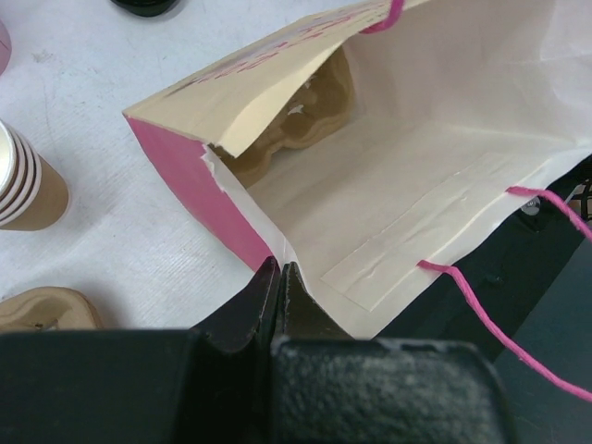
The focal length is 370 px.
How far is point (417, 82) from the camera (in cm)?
29.8
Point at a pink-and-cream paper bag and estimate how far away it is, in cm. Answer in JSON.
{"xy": [472, 101], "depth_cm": 26.5}
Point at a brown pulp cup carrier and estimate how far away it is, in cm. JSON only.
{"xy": [42, 309], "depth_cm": 30.5}
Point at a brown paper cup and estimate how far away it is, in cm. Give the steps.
Location: (48, 205)
Opposite edges: (26, 230), (58, 173)
Apparent size = sqrt((58 - 26)^2 + (230 - 173)^2) = 65 px
True size: about 5.8 cm
Depth = focal length * true size / apparent size = 370 * 5.8 / 65 = 33.0 cm
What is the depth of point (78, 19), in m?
0.398
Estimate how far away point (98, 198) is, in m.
0.373
